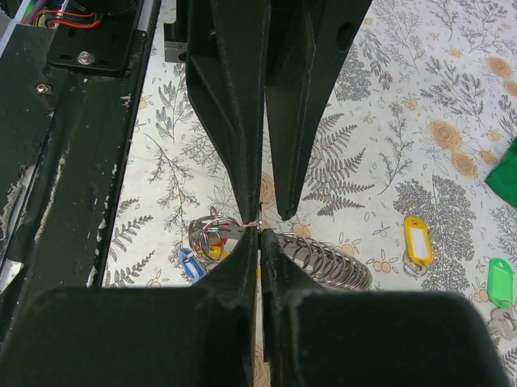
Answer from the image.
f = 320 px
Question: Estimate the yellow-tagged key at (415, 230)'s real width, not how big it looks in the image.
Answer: 2.2 centimetres

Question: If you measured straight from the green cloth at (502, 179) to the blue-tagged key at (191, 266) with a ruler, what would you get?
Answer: 33.2 centimetres

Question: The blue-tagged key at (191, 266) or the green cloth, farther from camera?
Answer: the green cloth

